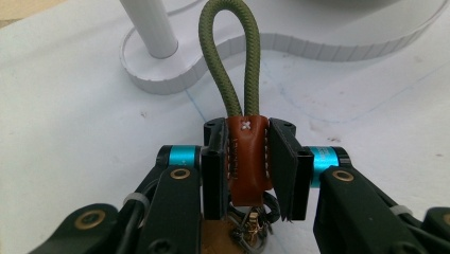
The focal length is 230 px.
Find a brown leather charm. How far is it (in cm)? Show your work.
Position in the image: (248, 170)
Opposite edges: (247, 117), (250, 205)
Apparent size = √((250 − 247)² + (205 − 117)²) = 88 px
Real size ≈ 3.6 cm
Depth = focal length × real size ÷ apparent size = 230 × 3.6 ÷ 88 = 9.4 cm
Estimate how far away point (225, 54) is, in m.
0.16
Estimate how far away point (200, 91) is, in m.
0.15
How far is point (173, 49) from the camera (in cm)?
14.7
